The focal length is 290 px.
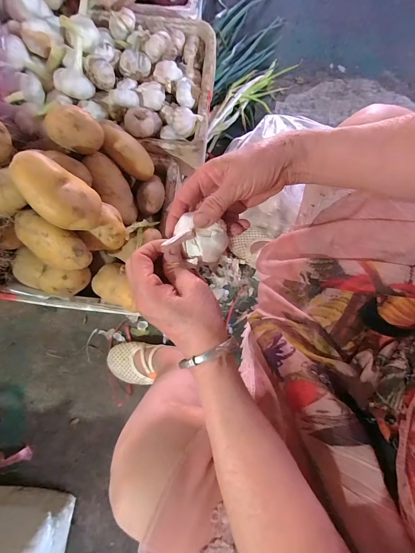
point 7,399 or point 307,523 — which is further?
point 7,399

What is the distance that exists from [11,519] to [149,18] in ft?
3.26

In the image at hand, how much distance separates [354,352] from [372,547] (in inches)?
6.66

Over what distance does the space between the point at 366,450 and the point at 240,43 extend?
1073 mm

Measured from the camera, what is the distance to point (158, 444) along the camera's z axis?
289mm

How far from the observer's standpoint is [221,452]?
0.25m

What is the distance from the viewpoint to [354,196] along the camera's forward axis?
13.75 inches

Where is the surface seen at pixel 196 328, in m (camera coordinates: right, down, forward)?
(-0.009, 0.045, 0.252)

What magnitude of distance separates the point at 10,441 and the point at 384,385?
839 mm

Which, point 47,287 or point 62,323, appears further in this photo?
point 62,323

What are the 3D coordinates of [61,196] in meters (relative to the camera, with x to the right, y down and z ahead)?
(-0.189, -0.105, 0.369)

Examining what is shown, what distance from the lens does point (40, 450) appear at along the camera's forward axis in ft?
2.35

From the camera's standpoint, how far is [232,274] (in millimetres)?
757

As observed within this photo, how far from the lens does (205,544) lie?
0.848 ft

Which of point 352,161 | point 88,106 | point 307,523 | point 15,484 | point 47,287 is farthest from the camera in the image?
point 15,484

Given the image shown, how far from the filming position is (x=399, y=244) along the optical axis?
0.32 meters

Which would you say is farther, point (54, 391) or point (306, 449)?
point (54, 391)

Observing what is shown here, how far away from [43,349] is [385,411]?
0.76 meters

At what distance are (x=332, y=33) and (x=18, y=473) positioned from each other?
151.7 centimetres

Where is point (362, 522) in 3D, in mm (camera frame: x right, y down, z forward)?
(137, 216, 256)

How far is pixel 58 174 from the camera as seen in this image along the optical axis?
1.224 feet

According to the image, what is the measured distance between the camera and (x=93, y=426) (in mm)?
726

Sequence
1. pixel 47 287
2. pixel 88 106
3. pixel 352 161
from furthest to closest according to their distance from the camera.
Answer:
pixel 88 106 > pixel 47 287 > pixel 352 161
